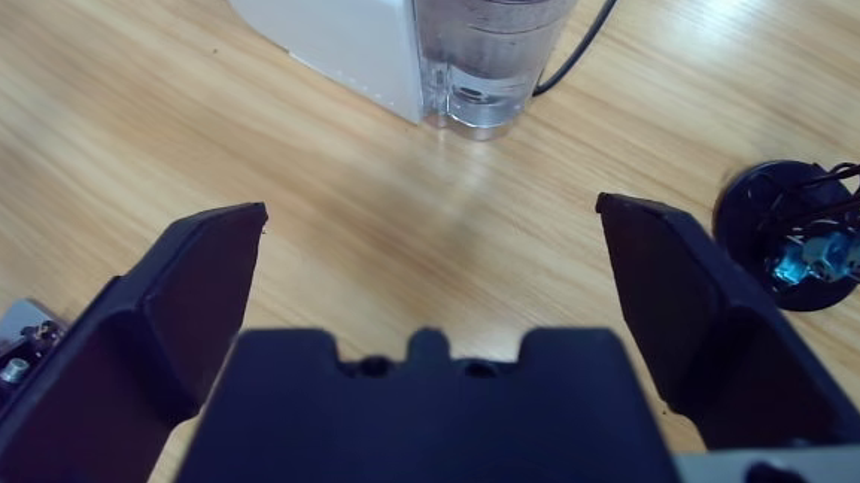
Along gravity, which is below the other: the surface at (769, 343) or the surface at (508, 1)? The surface at (508, 1).
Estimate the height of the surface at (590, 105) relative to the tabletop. 0.0cm.
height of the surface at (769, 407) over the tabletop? 25.7cm.
